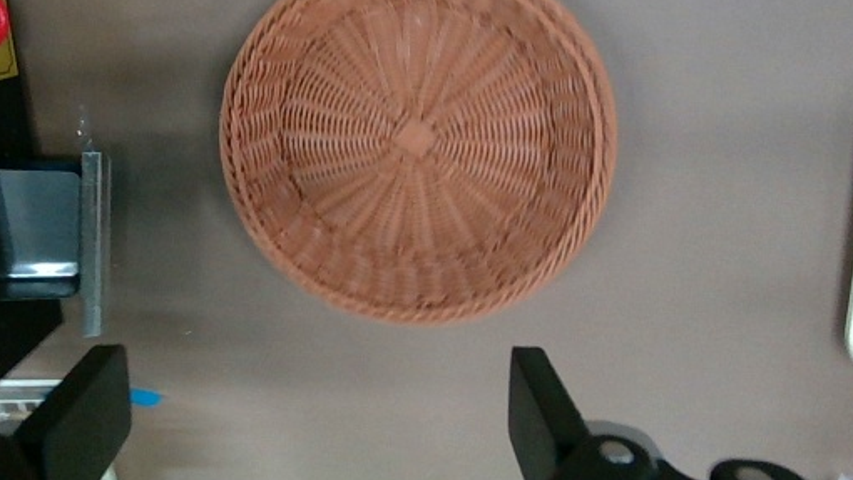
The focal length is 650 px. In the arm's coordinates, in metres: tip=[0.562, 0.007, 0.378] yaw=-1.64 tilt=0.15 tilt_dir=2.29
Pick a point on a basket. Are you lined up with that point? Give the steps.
Basket: pixel (418, 132)
Going straight down, the gripper lands at: (404, 91)
Offset right in the picture ≈ 0.012 m
Offset up in the picture ≈ -0.034 m
Picture right, in the arm's axes = (cos(yaw), sin(yaw)) = (cos(-1.64), sin(-1.64)) = (-0.069, -0.998)
Picture up, in the arm's axes = (-sin(yaw), cos(yaw)) = (0.998, -0.069)
Move = offset right × picture right + offset up × picture up = 0.012 × (-0.069, -0.998) + (-0.034) × (0.998, -0.069) = (-0.035, -0.010) m
Goal = tip + move = (0.562, 0.007) + (-0.035, -0.010) = (0.527, -0.003) m
Length of the move = √((-0.035)² + (-0.010)²) = 0.036 m
Lined up (within 0.02 m)? 0.036 ≥ 0.02, so no
